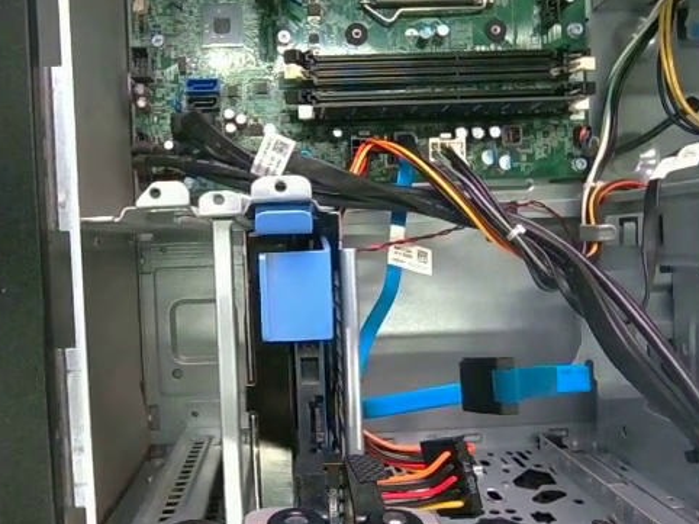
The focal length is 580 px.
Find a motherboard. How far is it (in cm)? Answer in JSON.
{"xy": [328, 26], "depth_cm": 30.6}
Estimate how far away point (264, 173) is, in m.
0.243
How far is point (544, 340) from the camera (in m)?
0.331
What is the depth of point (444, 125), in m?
0.302
